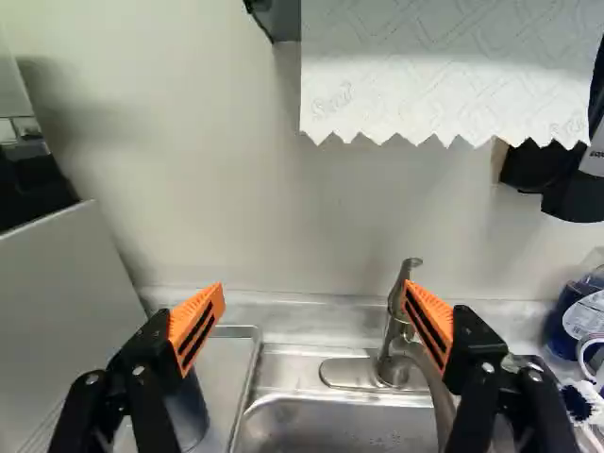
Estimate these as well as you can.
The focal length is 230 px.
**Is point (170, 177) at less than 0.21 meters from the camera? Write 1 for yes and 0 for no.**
0

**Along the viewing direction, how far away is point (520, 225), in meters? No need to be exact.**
0.38 meters

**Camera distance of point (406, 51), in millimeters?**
145 millimeters

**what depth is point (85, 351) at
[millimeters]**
309 millimeters

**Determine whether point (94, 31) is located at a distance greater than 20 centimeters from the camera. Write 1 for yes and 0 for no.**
1

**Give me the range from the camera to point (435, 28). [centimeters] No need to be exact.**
14 centimeters

